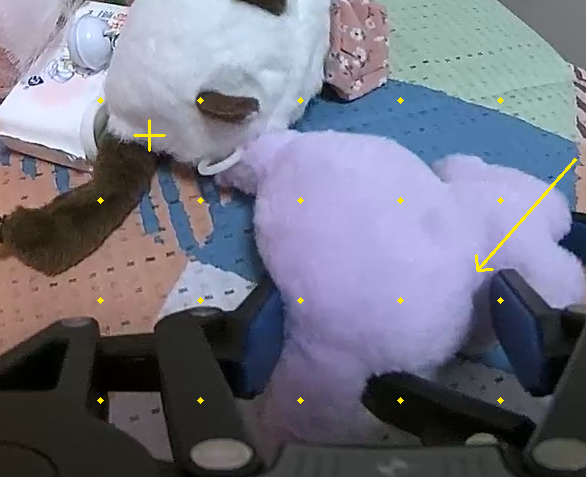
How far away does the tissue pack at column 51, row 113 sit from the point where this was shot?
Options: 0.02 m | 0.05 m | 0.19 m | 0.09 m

0.19 m

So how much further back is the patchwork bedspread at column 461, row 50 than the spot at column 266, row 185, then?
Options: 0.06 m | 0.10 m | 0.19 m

0.10 m

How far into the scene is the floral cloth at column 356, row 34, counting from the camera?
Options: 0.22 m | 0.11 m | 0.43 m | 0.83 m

0.22 m

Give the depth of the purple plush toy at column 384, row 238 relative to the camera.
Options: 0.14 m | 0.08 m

0.14 m

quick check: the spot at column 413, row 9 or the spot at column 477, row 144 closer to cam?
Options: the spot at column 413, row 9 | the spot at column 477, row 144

the spot at column 477, row 144

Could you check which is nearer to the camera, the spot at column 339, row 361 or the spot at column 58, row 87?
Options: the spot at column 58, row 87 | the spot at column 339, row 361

the spot at column 339, row 361

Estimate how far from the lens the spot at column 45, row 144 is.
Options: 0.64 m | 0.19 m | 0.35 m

0.19 m

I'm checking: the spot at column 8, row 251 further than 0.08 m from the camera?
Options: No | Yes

Yes

